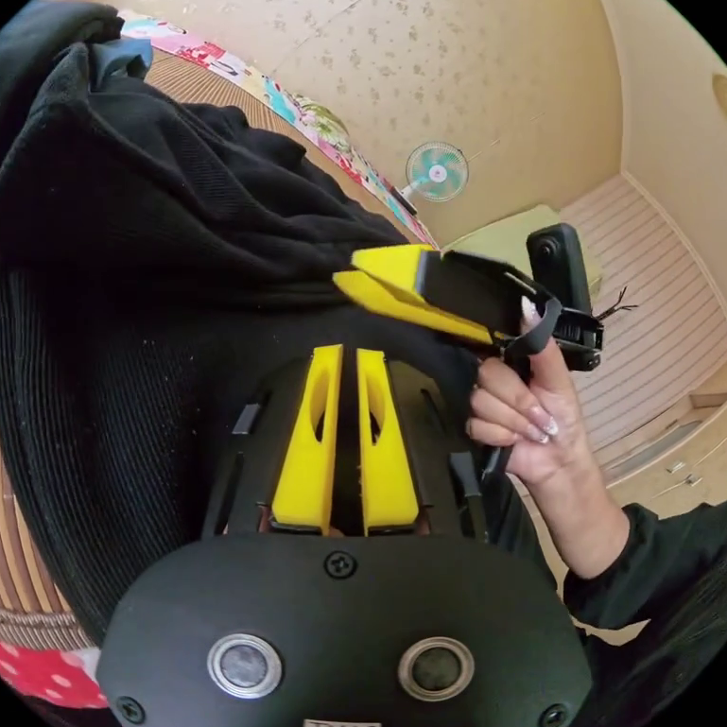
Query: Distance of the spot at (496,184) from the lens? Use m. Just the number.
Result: 1.46
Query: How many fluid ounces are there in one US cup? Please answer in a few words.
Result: Eight US fluid ounces.
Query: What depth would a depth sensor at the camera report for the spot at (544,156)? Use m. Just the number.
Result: 1.23
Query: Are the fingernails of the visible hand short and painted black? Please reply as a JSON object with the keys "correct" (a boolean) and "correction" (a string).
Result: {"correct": false, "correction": "The fingernails are long and light-coloured, not short and black."}
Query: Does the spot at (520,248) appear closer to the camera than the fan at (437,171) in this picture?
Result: No
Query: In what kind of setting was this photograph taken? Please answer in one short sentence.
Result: It was taken indoors, in a room with pale patterned walls.
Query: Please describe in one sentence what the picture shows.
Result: A close view from a gripper shows its yellow-tipped jaws before a large expanse of black ribbed fabric, while a person's hand holds a second yellow-tipped gripper to the right and an electric fan is visible in the background.
